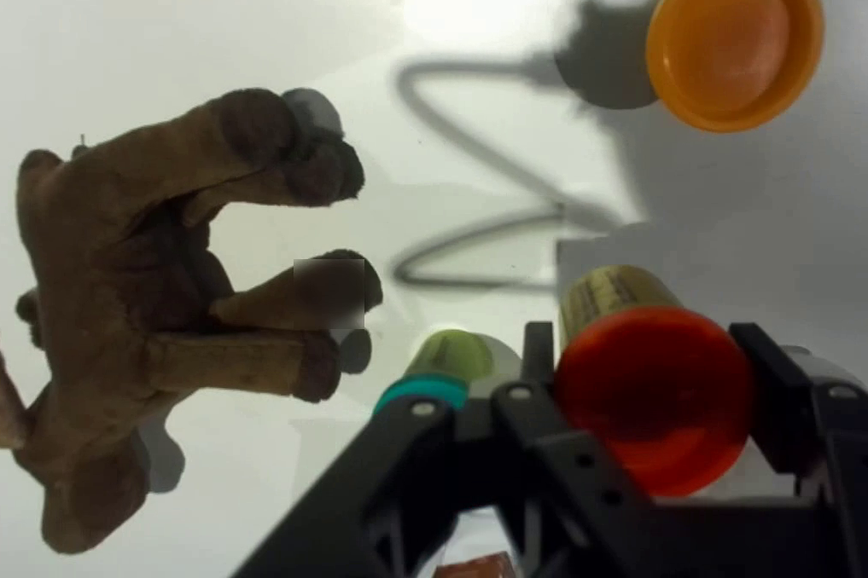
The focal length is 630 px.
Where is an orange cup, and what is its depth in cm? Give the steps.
Pixel: (733, 52)
Endpoints: (646, 48), (821, 48)
Apparent span = 821 - 646 = 175 px
Real span ~ 5.1 cm
Depth = focal length * real span / apparent span = 630 * 5.1 / 175 = 18.4 cm
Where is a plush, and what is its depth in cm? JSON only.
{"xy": [148, 333], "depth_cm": 24.8}
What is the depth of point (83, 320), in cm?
24.3
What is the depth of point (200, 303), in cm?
27.1
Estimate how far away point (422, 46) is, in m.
0.24
